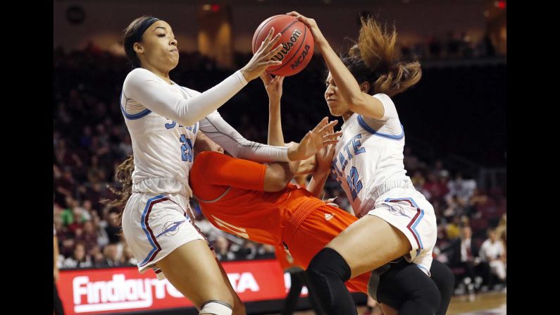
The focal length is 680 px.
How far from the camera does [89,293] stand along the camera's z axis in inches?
280

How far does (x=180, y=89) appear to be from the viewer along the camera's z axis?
3547 mm

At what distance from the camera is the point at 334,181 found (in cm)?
1362

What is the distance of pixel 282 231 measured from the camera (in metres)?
3.41

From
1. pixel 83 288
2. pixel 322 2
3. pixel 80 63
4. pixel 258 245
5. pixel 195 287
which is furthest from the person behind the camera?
pixel 322 2

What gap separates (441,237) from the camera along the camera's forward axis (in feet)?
39.7

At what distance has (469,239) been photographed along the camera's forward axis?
1125 centimetres

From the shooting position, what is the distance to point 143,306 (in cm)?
725

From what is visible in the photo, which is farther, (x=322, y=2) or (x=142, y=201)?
(x=322, y=2)

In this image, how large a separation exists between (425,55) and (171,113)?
1845cm

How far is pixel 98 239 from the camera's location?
9633mm

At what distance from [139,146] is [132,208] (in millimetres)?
308

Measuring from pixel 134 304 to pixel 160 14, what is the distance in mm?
14081

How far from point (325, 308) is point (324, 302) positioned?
0.10ft

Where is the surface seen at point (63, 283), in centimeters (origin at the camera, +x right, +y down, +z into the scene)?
(-222, 130, 702)

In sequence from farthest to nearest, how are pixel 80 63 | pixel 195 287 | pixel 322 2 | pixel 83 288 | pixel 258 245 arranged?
1. pixel 322 2
2. pixel 80 63
3. pixel 258 245
4. pixel 83 288
5. pixel 195 287

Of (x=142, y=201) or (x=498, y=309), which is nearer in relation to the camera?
(x=142, y=201)

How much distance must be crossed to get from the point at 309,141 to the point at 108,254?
241 inches

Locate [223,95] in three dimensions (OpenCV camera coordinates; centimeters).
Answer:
(-26, -28, 314)

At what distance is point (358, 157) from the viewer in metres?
3.49

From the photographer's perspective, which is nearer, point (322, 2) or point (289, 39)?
point (289, 39)

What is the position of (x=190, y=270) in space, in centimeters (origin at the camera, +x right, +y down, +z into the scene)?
(-41, 52, 316)

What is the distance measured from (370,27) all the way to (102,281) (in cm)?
464
